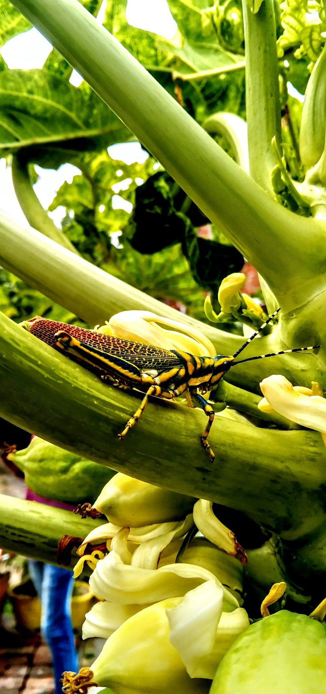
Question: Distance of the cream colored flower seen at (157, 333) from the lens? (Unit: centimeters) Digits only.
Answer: 21.9

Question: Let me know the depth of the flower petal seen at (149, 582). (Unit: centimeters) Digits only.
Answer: 21.0

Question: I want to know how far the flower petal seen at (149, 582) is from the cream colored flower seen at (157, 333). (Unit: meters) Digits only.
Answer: 0.067

